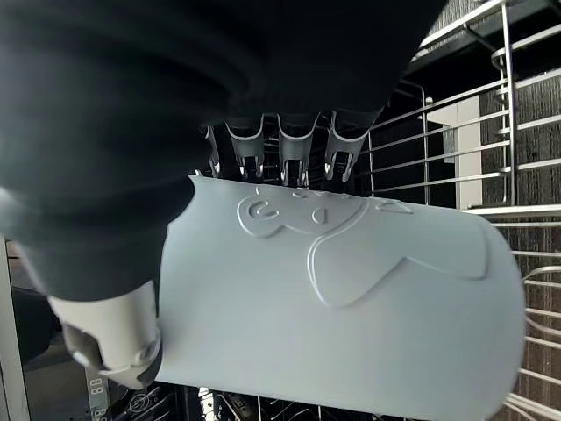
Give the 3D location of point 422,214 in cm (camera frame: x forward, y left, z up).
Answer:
(11.8, -6.6, 0.4)

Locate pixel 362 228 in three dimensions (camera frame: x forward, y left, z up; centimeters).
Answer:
(11.1, -3.8, -0.2)

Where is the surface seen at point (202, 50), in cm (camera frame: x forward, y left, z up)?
(4.7, 1.1, 2.9)

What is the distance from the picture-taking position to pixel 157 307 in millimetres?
86

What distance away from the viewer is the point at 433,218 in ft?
0.382

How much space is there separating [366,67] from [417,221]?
7.5cm

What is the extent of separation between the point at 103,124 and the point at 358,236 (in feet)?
0.305

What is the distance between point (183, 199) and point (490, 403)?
0.129 metres

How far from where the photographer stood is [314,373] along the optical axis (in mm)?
99

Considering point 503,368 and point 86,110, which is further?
point 503,368

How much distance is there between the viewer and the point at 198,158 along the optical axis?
62 mm

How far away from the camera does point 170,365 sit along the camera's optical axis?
10.3cm

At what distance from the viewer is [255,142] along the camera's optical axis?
0.129 meters

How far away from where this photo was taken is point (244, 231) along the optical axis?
4.27 inches

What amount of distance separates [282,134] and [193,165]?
77mm

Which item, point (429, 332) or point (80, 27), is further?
point (429, 332)

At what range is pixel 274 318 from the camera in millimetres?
100

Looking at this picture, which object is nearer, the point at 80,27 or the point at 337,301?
the point at 80,27

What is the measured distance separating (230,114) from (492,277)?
115 millimetres

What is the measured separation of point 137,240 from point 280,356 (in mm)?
67

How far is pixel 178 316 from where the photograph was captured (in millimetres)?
102
